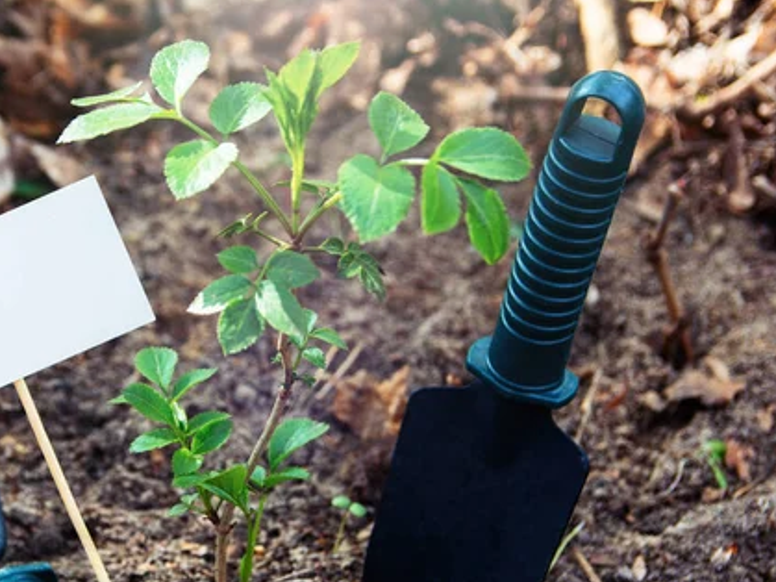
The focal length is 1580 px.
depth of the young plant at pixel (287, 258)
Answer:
52.4 centimetres, roughly.
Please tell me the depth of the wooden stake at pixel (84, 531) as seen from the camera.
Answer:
Looks like 60.1 centimetres.
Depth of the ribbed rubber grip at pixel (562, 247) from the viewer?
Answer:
That's 56.3 centimetres.
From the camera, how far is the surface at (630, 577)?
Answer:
67.5 centimetres from the camera.
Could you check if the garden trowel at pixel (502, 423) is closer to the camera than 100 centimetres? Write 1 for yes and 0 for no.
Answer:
1
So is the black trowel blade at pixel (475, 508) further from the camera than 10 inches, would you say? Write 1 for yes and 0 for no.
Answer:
1
